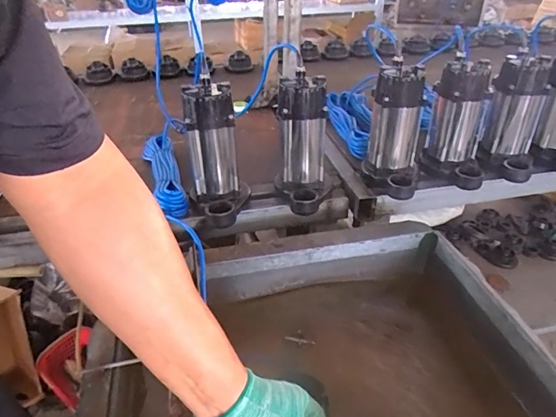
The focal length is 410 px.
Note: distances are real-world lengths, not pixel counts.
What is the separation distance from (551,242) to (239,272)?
1.636 metres

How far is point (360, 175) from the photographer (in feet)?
3.012

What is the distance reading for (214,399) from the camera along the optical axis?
0.380 meters

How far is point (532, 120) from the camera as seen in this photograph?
2.857 ft

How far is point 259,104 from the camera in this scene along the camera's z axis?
1.272 m

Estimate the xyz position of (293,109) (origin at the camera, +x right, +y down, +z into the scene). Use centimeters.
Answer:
(2.9, -17.9, 74.4)

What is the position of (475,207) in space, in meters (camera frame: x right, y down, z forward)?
(0.946, -0.007, 1.972)

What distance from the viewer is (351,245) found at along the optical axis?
0.729 meters

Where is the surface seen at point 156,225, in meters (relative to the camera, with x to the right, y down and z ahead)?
(-0.110, 0.015, 0.372)

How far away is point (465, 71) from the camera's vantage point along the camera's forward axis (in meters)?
0.779

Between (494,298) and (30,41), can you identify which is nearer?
(30,41)

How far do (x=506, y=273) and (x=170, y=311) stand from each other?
5.640 ft

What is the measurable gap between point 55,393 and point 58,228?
1094mm

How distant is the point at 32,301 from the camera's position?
1529mm

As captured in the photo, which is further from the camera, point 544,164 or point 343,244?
point 544,164

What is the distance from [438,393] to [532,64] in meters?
0.640

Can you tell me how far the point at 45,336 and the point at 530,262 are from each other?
1.930m

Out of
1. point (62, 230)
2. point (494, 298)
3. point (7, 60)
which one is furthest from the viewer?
point (494, 298)

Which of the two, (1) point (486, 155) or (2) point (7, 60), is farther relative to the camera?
(1) point (486, 155)

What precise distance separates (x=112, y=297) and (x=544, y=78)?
2.886 ft

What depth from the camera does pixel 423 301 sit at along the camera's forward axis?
2.495 feet

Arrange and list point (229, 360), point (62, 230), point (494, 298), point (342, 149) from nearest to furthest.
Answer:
1. point (62, 230)
2. point (229, 360)
3. point (494, 298)
4. point (342, 149)

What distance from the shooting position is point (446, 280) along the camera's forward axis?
0.739m
